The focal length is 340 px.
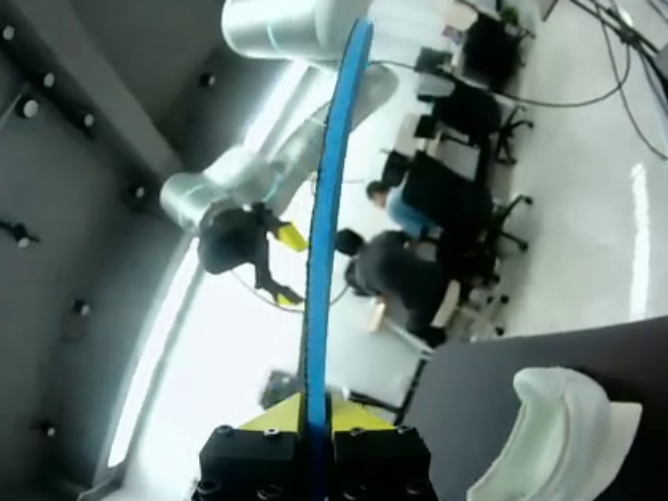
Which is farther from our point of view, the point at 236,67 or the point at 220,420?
the point at 236,67

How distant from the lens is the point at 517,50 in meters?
3.291

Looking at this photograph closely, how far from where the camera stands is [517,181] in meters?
2.529

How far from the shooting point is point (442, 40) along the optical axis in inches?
154.20

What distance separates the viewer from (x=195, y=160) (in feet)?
10.669

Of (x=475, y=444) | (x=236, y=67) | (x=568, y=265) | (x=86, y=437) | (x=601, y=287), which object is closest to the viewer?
(x=475, y=444)

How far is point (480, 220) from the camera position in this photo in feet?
7.280

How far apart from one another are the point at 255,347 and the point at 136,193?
1.906 metres

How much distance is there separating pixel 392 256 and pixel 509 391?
1771 mm

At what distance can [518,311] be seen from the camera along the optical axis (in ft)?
5.996

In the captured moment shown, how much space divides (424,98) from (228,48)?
2.463 m

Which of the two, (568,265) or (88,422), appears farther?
(88,422)

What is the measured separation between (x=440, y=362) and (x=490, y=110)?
2906 millimetres

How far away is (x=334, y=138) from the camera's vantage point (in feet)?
0.333

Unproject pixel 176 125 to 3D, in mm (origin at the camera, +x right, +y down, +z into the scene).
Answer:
(-1669, -1366, 3154)

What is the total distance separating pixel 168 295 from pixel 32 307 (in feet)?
4.185

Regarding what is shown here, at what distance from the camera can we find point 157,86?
2.630 meters

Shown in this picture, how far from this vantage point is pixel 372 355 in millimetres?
3088

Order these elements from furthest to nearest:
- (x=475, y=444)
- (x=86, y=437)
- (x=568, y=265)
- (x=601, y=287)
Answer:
(x=86, y=437) → (x=568, y=265) → (x=601, y=287) → (x=475, y=444)

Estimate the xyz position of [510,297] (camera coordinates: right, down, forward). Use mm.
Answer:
(1178, 297, 2004)

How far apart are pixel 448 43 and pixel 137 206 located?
14.576ft

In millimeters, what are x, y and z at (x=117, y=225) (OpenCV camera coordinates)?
(-2108, -269, 2797)

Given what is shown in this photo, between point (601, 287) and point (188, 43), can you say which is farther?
point (188, 43)
